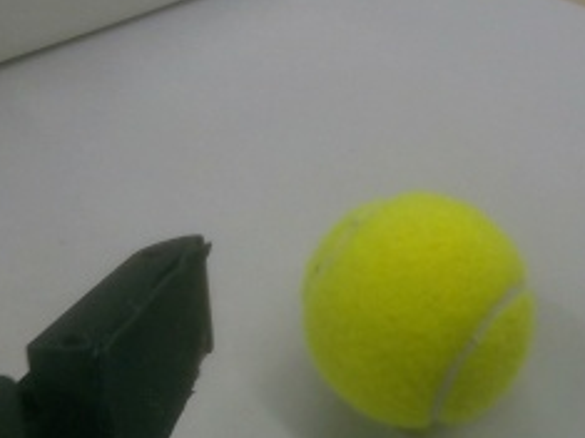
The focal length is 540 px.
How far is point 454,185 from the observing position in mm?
241

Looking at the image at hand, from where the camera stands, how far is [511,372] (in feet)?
0.447

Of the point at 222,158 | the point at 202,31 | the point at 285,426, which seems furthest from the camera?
the point at 202,31

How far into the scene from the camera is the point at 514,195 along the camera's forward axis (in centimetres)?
23.4

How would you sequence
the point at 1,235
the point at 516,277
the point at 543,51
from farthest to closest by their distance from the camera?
the point at 543,51
the point at 1,235
the point at 516,277

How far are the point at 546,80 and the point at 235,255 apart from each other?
206mm

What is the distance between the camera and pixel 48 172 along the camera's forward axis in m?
0.268

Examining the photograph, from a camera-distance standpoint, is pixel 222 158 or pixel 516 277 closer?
pixel 516 277

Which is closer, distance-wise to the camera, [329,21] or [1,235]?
[1,235]

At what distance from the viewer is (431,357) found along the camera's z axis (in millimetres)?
126

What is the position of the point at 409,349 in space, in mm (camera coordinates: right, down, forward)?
(28, 31, 127)

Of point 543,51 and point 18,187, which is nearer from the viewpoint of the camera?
point 18,187

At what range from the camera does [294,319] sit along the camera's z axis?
199 mm

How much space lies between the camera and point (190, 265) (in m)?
0.091

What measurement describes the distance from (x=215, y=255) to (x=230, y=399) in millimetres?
63

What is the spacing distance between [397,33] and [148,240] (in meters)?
0.209

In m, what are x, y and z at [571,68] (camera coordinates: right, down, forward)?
(0.165, -0.090, 0.302)

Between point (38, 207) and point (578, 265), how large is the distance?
22.9cm

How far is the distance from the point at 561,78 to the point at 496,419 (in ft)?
0.707

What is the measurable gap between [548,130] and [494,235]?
0.518ft

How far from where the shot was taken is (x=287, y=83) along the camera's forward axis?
1.012ft

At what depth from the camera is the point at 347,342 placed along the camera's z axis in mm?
135

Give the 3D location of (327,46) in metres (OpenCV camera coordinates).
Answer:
(0.022, -0.107, 0.335)
